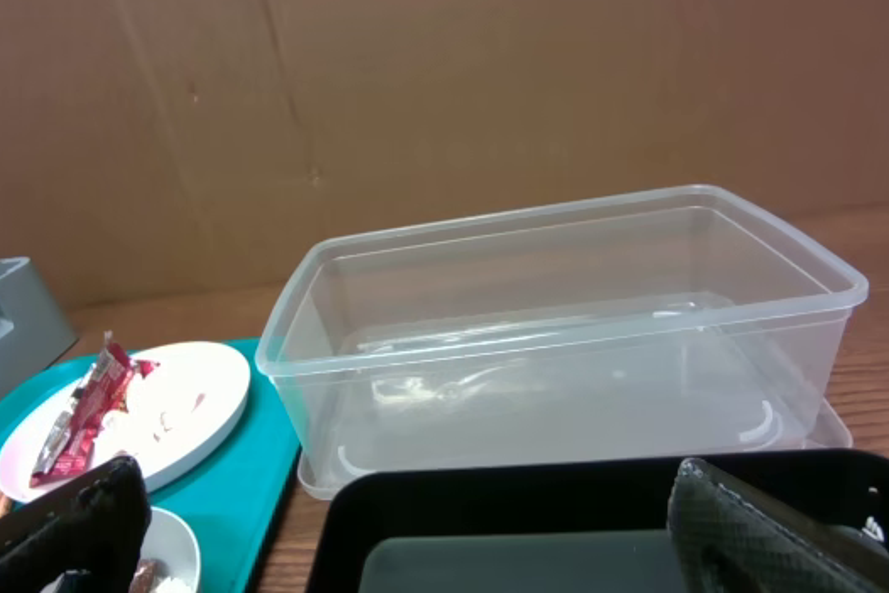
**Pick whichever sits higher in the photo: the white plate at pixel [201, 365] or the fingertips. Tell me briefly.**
In the photo, the white plate at pixel [201, 365] appears higher than the fingertips.

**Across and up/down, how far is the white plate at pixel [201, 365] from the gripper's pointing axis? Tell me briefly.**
Go 18.1 cm to the left and 19.1 cm down.

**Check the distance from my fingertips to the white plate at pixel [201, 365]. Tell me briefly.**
Roughly 42.6 cm.

